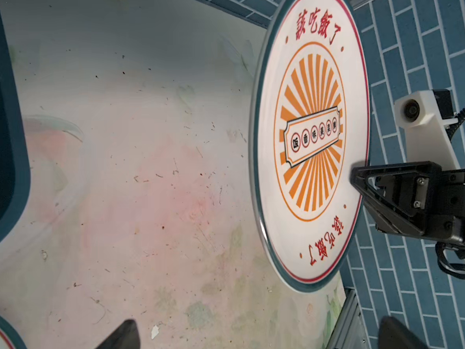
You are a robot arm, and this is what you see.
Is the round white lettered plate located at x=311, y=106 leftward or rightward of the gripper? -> right
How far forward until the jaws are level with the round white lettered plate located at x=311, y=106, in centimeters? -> 11.6
